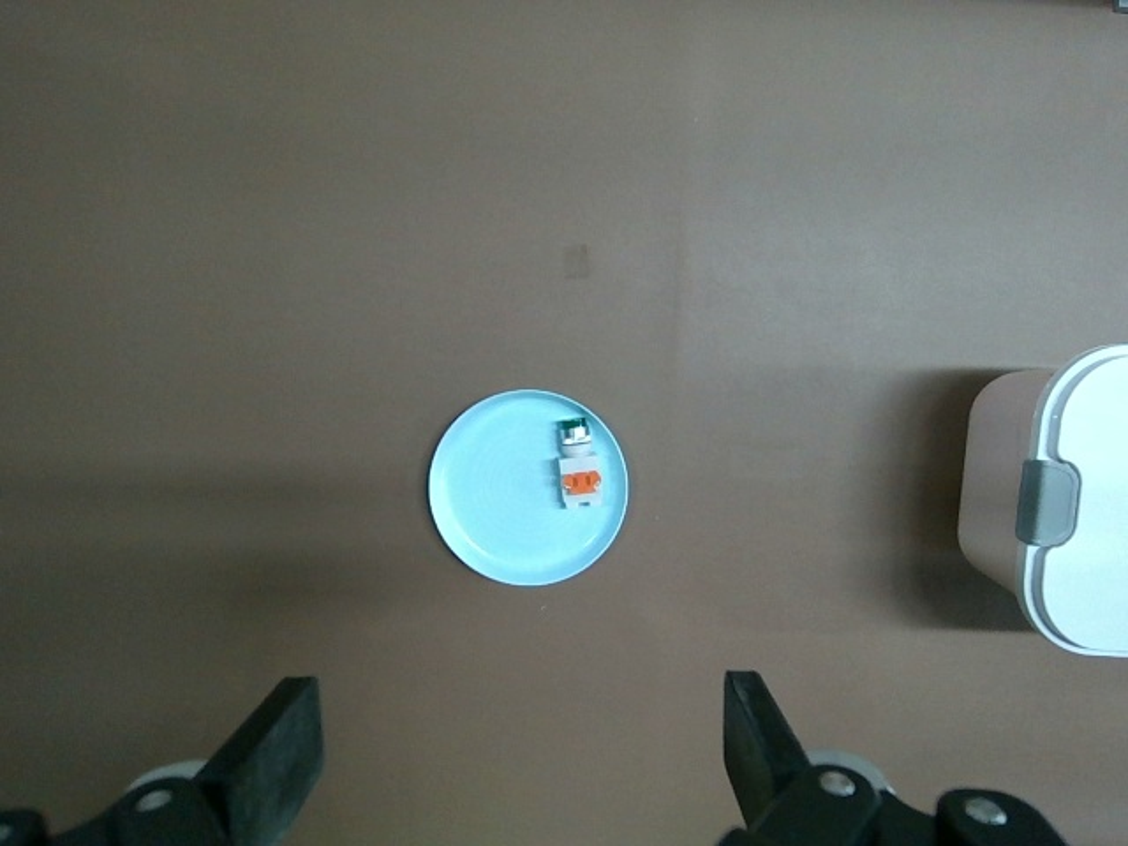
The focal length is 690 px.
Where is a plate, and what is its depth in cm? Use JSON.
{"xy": [503, 512], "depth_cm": 64.7}
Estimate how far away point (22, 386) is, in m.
0.631
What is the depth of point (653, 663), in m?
0.669
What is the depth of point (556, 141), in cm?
61.9
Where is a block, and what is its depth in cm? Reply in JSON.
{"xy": [580, 478], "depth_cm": 61.9}
